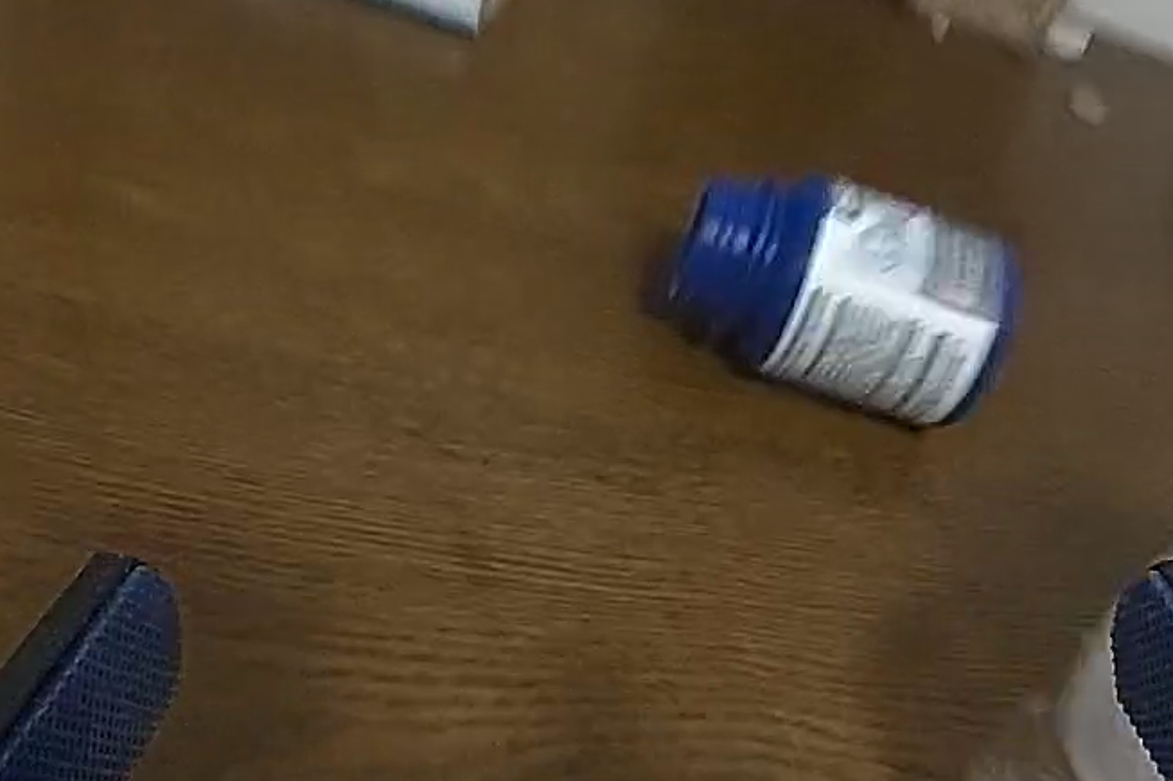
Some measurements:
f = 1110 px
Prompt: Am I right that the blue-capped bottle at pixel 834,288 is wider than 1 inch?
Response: yes

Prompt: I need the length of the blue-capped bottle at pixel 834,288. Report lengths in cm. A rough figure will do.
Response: 10

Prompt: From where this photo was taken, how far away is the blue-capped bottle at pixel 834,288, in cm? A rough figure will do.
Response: 32

